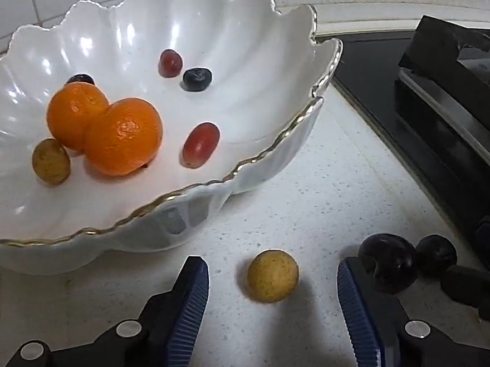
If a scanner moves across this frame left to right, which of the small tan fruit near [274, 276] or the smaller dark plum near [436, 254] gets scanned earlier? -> the small tan fruit
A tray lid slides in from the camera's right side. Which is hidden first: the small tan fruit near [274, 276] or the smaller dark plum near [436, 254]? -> the smaller dark plum
